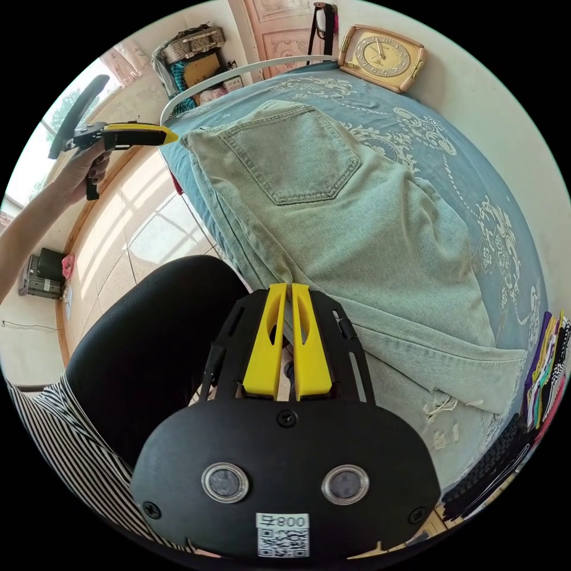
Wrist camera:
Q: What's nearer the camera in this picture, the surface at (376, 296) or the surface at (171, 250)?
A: I'd say the surface at (376, 296).
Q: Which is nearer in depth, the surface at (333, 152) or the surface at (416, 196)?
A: The surface at (416, 196) is closer.
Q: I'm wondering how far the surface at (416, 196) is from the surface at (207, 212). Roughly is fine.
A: I get 30 cm.
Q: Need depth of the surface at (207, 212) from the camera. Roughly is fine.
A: The surface at (207, 212) sits about 23 cm away.
